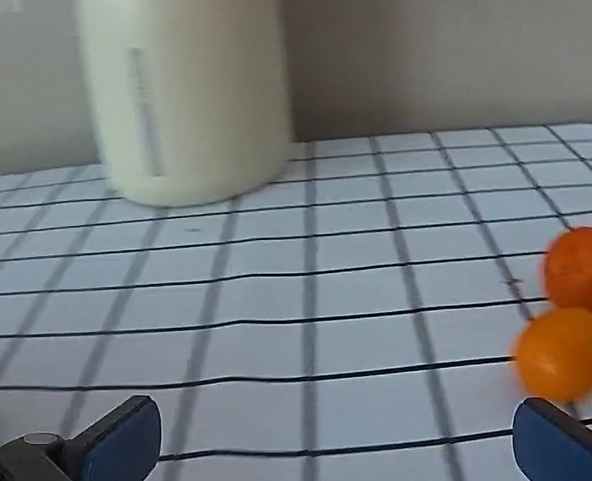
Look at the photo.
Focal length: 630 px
How far away from the viewer does the point at (x=168, y=183) sit? Tell me briefly.
Roughly 15.3 in.

What's the distance to the point at (x=69, y=265) from the camera position? Answer in a sentence.
It's roughly 13.7 in from the lens.

What depth would a depth sensor at the camera report for the point at (x=551, y=297)? Tell me briefly.
9.9 in or so.

Measure how far the point at (x=550, y=104) and the point at (x=69, y=265) are from each other. Tell me briefly.
Approximately 15.7 in.

